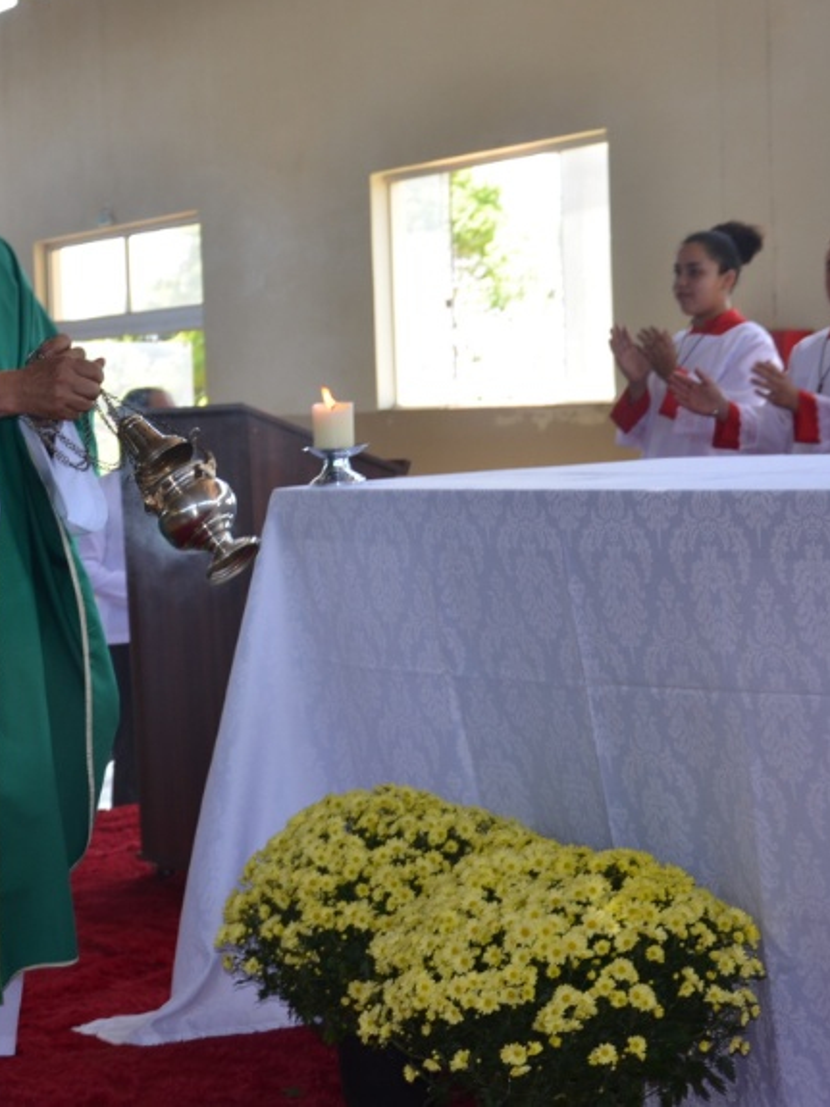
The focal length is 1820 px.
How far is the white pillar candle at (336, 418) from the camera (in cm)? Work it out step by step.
Opposite edges: (326, 387), (326, 450)
True size: about 9.8 cm
Size in the image = 450 - 387 = 63 px
Depth = focal length * true size / size in the image = 1820 * 9.8 / 63 = 283.1 cm
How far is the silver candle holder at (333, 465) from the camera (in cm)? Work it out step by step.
Opposite edges: (307, 450), (364, 450)
True size: about 8.9 cm
Size in the image = 364 - 307 = 57 px
Depth = focal length * true size / size in the image = 1820 * 8.9 / 57 = 284.2 cm
